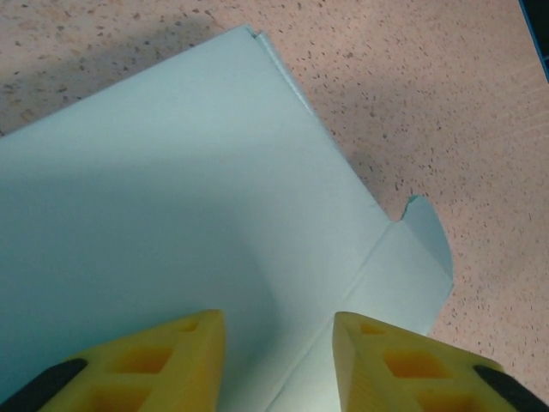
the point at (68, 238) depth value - 8.4 cm
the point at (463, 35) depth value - 33.9 cm
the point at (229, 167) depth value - 11.1 cm
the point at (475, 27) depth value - 35.9 cm
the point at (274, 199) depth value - 11.6 cm
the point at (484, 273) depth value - 26.3 cm
